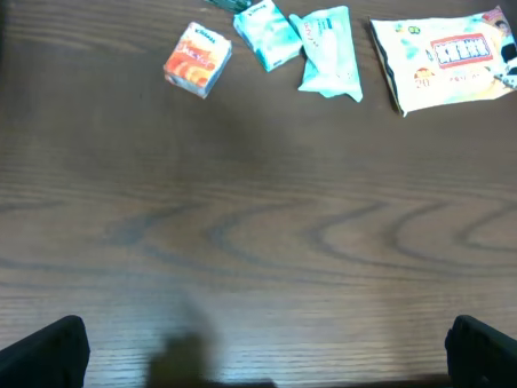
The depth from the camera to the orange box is sixteen inches.
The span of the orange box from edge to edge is two inches.
